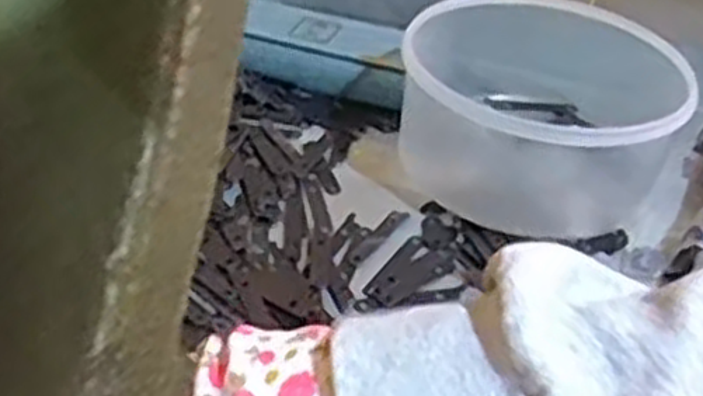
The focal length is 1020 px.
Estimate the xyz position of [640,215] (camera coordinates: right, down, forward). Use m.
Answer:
(0.151, 0.009, 0.529)

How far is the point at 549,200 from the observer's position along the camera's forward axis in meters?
0.526

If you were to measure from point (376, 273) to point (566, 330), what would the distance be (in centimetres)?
20.5

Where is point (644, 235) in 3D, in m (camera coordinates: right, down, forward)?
(0.150, 0.019, 0.519)

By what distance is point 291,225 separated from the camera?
1.688ft

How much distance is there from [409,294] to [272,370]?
170mm

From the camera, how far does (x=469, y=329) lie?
28.9 centimetres

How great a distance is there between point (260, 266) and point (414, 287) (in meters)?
0.074

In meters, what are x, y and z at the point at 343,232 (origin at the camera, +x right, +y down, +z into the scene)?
(-0.004, 0.017, 0.513)

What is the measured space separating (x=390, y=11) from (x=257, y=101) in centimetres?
12.9

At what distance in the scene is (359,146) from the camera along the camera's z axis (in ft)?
1.905

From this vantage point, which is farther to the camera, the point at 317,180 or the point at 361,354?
the point at 317,180

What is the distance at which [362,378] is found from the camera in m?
0.287

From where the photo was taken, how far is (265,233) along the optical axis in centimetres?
50.8

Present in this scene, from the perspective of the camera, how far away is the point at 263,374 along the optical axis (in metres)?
0.312

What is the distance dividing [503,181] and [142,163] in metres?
0.435

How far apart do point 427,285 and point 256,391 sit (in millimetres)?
188

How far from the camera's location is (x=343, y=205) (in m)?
0.534

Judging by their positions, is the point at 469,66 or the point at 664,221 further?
the point at 469,66

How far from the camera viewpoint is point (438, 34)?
0.628 metres

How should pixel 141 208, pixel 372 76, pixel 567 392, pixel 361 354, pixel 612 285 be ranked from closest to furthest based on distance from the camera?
pixel 141 208, pixel 567 392, pixel 361 354, pixel 612 285, pixel 372 76

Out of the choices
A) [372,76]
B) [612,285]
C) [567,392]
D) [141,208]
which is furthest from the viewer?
[372,76]
